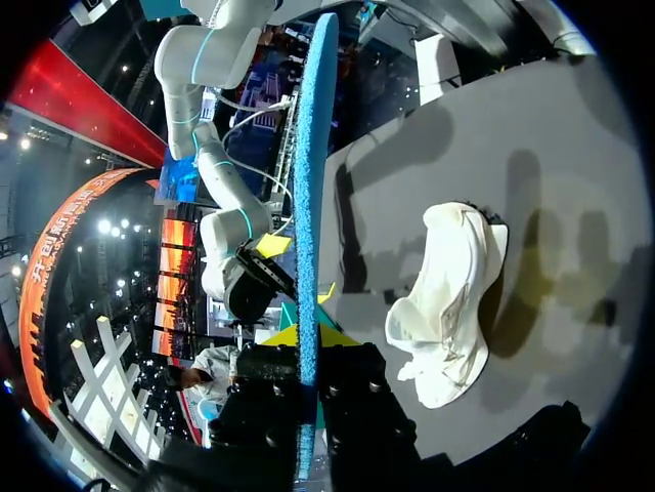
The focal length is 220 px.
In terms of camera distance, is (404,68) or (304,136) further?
(404,68)

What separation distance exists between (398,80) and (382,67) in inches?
20.71

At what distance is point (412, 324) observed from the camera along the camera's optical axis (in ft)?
0.700

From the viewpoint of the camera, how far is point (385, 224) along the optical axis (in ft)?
1.604

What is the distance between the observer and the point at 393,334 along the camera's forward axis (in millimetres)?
194

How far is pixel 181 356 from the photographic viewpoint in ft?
15.183

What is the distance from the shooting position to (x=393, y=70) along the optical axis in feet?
5.314

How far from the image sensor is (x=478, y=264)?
0.610 ft

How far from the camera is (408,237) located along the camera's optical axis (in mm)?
408

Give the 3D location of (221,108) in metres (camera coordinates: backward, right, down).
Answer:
(-2.112, -1.235, -1.713)

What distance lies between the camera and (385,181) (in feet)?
1.648

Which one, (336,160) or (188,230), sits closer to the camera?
(336,160)

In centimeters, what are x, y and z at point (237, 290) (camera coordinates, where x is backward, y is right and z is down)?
(-30.5, -12.3, 6.8)

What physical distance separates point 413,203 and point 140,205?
625.0 cm

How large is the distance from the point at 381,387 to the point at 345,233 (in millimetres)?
626

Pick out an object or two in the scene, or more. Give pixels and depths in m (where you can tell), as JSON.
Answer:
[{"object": "shoe", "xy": [450, 297]}, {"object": "insole", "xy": [307, 204], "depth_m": 0.067}]

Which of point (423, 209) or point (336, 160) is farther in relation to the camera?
point (336, 160)

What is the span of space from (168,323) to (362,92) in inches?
260.84
